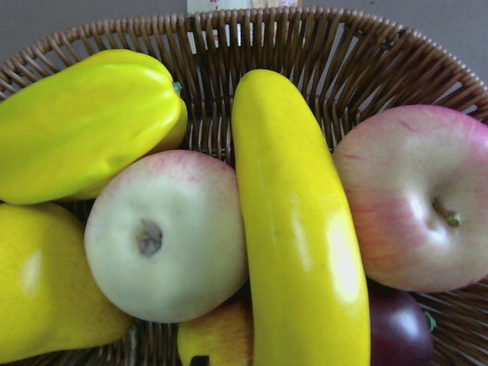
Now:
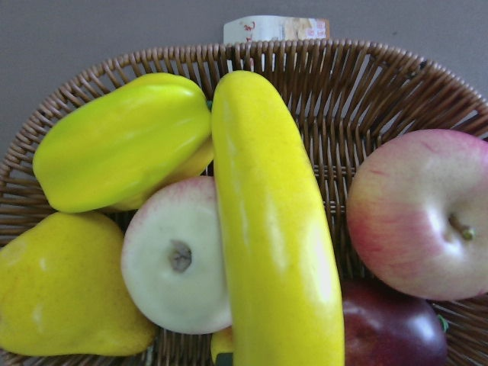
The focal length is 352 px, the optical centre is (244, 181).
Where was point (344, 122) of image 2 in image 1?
[319, 99]
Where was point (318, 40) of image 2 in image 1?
[286, 8]
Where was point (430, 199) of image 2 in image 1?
[410, 183]
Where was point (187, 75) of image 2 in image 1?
[144, 50]
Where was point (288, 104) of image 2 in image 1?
hidden
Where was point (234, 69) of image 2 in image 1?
[196, 42]
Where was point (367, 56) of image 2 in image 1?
[341, 24]
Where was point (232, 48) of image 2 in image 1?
[192, 18]
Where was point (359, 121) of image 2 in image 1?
[336, 98]
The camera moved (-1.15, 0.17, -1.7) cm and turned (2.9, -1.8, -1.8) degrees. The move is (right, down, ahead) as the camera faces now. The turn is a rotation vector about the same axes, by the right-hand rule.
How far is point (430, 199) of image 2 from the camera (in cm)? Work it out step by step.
Same point in image 1: (410, 183)
Lens distortion: small
With the camera's turn undone = (410, 183) rotated by (-2.9, 1.8, 1.8) degrees = (424, 206)
Shift in y = 206 − 199 = 7 px, too small to triangulate
Depth by eye ≈ 15.2 cm
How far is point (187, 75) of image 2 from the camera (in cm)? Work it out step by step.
Same point in image 1: (144, 50)
Lens distortion: small
With the camera's turn undone = (144, 50) rotated by (-2.9, 1.8, 1.8) degrees = (161, 68)
Shift in x = 161 − 187 = -26 px
Pixels from centre = 161 − 244 = -83 px
Depth = (focal length × move right − pixels from centre × move ahead) / shift = (352 × (-1.15) − (-83) × (-1.7)) / (-26) = (-404.8 − 141.1) / (-26) = -545.9 / (-26) = 21.0 cm
